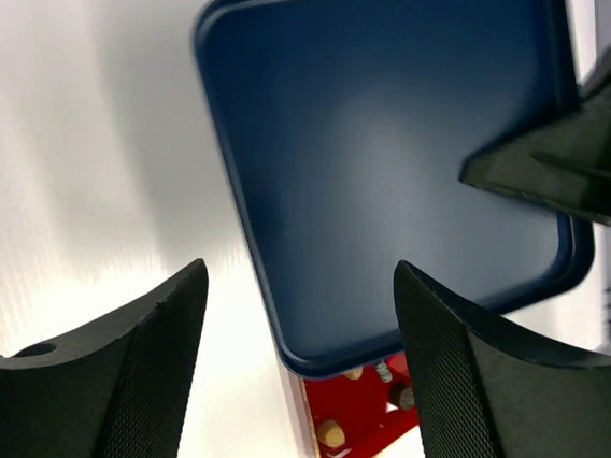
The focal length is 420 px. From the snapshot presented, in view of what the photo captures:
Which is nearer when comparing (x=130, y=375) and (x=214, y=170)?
(x=130, y=375)

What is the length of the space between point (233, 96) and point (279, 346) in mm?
123

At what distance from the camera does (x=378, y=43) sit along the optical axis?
201mm

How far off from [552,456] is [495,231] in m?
0.189

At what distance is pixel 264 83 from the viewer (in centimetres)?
19.0

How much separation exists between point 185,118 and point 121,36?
0.233ft

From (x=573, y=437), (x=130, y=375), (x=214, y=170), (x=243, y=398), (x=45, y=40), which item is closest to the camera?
(x=573, y=437)

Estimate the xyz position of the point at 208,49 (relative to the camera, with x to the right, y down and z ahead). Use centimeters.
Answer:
(-4.2, -7.7, 18.0)

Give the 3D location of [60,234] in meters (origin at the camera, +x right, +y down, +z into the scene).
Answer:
(-0.165, 0.004, 0.285)

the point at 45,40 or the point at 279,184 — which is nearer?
the point at 279,184

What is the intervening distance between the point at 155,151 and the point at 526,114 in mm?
248

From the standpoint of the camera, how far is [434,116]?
21.4 cm

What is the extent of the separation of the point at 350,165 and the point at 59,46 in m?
0.219

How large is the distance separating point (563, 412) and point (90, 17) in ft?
1.118

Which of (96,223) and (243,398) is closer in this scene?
(96,223)

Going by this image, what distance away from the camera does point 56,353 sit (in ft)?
0.235

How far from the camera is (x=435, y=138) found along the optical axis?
8.52 inches

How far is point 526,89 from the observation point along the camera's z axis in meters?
0.221

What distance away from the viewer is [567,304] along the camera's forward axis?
639 mm

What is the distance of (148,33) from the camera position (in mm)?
307

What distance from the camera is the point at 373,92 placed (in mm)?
205

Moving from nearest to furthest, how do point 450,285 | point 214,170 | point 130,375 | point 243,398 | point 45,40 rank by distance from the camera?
point 130,375 < point 450,285 < point 45,40 < point 214,170 < point 243,398

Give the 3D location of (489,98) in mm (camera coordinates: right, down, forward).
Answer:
(97, -69, 218)
